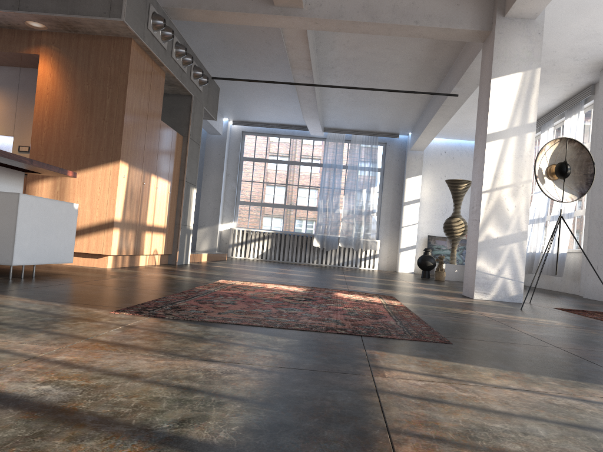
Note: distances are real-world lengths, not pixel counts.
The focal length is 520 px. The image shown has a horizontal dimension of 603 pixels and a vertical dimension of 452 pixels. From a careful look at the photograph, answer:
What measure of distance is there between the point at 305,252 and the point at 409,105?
534 centimetres

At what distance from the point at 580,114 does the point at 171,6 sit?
790 cm

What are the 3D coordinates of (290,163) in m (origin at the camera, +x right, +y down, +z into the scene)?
(-0.99, -2.18, 15.35)

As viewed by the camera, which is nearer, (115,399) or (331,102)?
(115,399)

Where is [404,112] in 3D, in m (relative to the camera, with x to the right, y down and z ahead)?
(1.98, -3.06, 12.73)

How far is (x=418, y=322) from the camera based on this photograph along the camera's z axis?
348 cm

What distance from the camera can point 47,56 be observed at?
6.12 m

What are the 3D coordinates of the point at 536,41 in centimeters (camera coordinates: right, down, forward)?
(259, -240, 637)

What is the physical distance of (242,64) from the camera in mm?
10344

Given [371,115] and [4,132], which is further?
[371,115]

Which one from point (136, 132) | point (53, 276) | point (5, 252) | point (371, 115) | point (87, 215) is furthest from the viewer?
point (371, 115)

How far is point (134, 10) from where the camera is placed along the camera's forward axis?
5873 mm

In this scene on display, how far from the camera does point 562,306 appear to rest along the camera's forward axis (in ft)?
20.5

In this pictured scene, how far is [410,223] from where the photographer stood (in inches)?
585

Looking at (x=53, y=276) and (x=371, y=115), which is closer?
(x=53, y=276)

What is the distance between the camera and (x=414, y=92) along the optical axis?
30.2 feet

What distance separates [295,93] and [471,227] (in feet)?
21.9

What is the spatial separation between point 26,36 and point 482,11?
218 inches

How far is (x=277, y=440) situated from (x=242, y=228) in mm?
14395

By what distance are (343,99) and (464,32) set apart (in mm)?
5631

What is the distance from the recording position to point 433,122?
37.8 ft

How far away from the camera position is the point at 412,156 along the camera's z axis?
48.9 ft

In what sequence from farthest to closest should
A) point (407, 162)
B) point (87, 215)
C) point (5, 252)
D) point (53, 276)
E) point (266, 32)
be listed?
1. point (407, 162)
2. point (266, 32)
3. point (87, 215)
4. point (53, 276)
5. point (5, 252)
